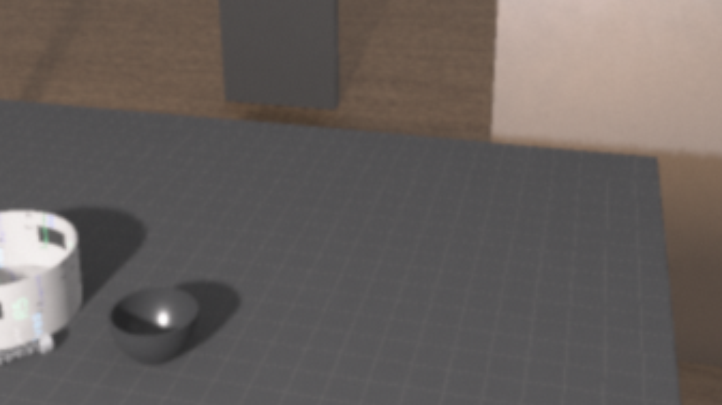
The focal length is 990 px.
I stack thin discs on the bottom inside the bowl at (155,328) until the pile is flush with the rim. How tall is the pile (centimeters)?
4.2
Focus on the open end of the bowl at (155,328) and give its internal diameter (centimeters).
8.0
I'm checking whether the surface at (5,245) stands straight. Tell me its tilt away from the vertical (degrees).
2
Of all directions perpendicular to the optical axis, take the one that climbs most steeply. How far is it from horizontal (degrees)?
63
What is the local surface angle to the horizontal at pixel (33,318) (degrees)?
88
